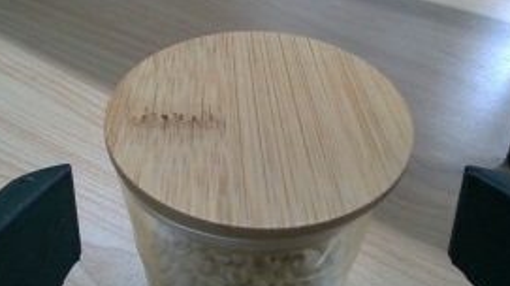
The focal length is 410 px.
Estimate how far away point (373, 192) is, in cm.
7.4
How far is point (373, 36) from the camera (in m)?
0.277
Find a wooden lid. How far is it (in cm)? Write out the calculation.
Pixel: (258, 125)
Endpoints: (106, 135), (411, 135)
Size in pixels = 411 - 106 = 305 px
Physical size ≈ 6.4 cm
Distance = focal length * physical size / size in pixels = 410 * 6.4 / 305 = 8.6 cm
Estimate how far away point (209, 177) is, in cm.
7.7
